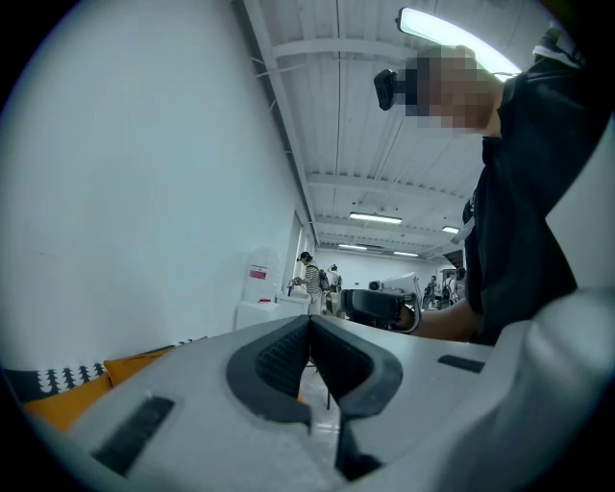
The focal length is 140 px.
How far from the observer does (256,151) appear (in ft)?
3.679

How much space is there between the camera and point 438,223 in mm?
3102

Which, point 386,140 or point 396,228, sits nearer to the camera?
point 386,140

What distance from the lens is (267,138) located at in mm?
1261

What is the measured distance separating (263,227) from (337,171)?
161.9 centimetres

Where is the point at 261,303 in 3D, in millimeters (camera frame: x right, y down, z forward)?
(-371, 471, 1099)

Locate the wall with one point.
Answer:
(145, 192)

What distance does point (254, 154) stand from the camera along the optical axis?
1.105 m

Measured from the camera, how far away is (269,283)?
1130 mm

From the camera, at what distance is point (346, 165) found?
2.089m

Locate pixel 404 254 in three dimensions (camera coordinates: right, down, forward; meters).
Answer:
(3.217, 0.304, 4.326)

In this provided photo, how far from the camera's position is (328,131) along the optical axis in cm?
153.2

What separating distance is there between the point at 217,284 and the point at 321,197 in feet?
9.136

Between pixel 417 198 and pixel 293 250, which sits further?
pixel 293 250

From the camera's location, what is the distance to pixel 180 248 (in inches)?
23.24

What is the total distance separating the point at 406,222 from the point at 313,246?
2.983 meters

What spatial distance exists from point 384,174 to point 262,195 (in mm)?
1969

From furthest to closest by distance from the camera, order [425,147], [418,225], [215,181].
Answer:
[418,225]
[425,147]
[215,181]
